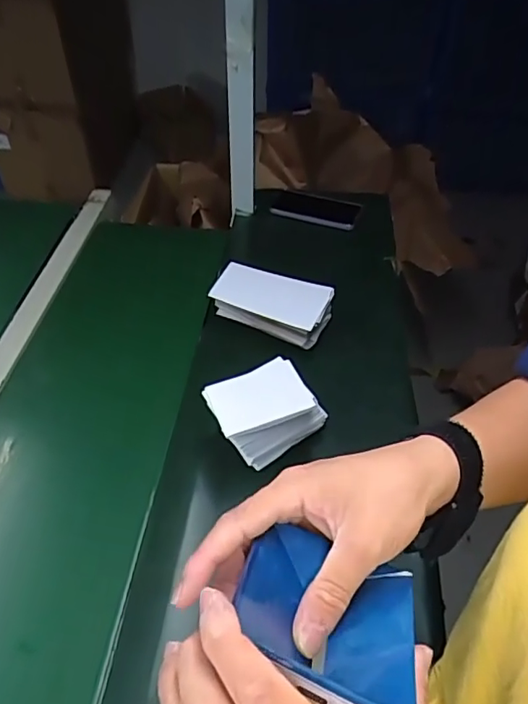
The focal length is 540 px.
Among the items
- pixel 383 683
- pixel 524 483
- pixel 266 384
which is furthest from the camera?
pixel 266 384

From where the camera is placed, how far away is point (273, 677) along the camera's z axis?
0.192 meters

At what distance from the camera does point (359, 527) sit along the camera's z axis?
255mm

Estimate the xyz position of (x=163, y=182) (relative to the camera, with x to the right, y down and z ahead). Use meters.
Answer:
(-0.273, -0.459, 1.455)

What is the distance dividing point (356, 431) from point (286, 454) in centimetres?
9.8

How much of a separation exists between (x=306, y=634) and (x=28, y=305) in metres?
0.736

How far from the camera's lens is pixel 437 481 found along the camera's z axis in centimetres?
28.0

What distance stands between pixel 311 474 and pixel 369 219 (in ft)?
2.683

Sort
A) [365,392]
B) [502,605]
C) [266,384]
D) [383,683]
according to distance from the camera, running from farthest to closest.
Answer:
1. [365,392]
2. [266,384]
3. [502,605]
4. [383,683]

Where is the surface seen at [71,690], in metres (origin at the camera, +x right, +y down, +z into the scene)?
(-0.193, 0.340, 0.539)

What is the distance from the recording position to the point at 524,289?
1555 mm

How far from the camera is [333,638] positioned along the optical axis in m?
0.250

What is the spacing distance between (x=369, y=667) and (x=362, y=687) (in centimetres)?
1.3

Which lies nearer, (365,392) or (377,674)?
(377,674)

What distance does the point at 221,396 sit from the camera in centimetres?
60.0

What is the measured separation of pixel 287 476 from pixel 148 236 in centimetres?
77.5

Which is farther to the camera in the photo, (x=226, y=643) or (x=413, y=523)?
(x=413, y=523)

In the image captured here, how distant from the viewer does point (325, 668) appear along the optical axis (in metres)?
0.238

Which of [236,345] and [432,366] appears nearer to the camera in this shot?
[236,345]

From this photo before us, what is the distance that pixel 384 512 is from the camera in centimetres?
25.8

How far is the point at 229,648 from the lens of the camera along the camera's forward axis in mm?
195

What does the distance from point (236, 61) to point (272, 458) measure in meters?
0.582

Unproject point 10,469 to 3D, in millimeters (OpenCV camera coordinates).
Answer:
(-302, 140, 641)
